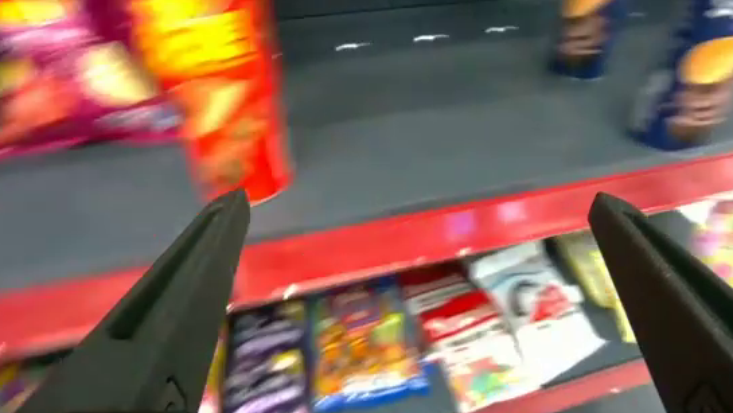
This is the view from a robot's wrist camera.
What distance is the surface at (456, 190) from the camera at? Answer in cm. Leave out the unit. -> 32.8
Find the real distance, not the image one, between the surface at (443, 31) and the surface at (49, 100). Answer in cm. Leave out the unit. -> 42.9
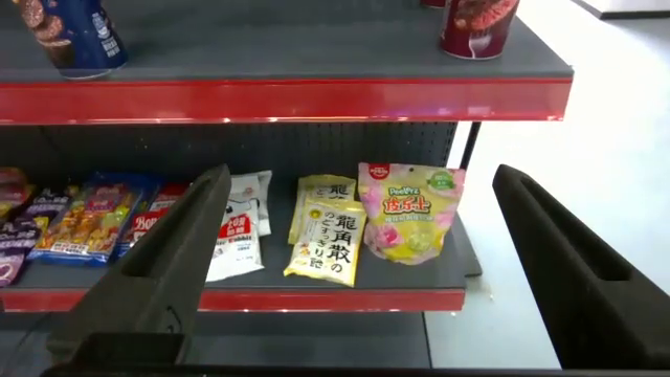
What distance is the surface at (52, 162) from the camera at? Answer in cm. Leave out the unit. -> 81.3
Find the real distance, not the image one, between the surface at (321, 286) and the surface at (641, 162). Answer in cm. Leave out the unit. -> 179.2
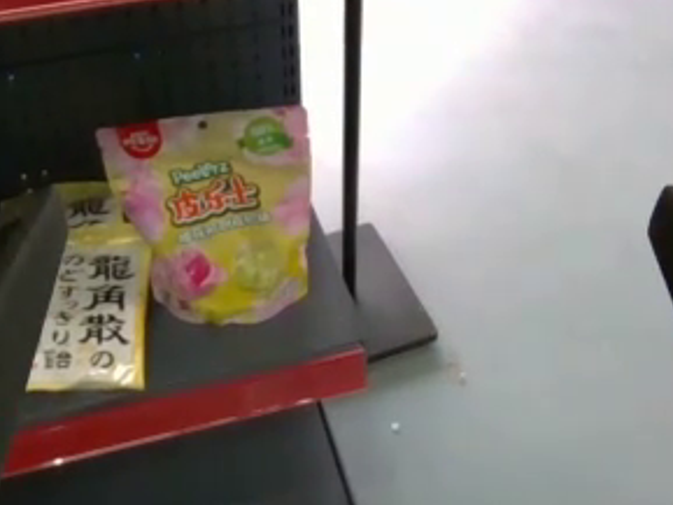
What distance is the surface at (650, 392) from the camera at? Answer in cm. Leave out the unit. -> 128.1
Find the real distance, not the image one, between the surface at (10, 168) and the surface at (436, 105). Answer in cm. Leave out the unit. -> 114.5
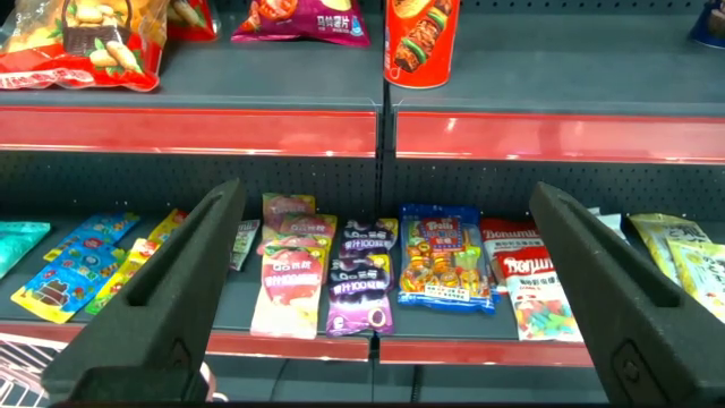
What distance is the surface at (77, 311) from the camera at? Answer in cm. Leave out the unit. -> 66.1
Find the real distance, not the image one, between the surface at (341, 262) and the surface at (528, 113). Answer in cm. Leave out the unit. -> 46.8
